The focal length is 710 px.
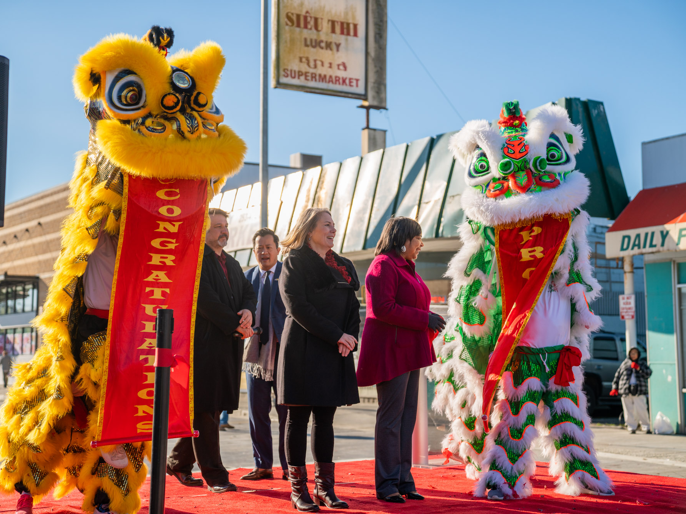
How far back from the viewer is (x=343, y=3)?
1933 cm

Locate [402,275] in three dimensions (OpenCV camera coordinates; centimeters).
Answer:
(42, 13, 498)

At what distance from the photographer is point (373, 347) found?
4.84 m

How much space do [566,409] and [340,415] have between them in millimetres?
8460

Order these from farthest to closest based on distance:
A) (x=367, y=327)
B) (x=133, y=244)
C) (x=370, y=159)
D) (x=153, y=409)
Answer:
1. (x=370, y=159)
2. (x=367, y=327)
3. (x=133, y=244)
4. (x=153, y=409)

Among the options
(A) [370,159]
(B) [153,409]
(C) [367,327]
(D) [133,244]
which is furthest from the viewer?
(A) [370,159]

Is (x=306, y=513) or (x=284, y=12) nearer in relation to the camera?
(x=306, y=513)

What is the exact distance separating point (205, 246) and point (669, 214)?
746cm

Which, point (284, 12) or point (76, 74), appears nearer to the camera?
point (76, 74)

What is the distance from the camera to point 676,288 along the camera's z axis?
1065cm

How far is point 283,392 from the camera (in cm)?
446

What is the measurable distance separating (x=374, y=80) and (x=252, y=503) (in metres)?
16.8

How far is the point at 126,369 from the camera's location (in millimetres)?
3947

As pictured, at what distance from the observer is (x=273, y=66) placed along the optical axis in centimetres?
1801

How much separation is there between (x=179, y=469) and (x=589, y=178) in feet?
29.9

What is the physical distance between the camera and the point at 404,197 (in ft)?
47.9

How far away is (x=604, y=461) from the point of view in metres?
7.30

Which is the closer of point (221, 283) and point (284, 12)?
point (221, 283)

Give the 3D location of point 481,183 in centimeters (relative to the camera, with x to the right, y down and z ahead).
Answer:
(106, -56, 547)

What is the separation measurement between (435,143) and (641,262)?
781cm

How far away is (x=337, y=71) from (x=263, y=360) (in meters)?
14.4

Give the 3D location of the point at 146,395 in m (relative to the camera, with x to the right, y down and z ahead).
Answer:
(-1.11, 0.78, 3.99)

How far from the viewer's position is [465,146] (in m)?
5.62
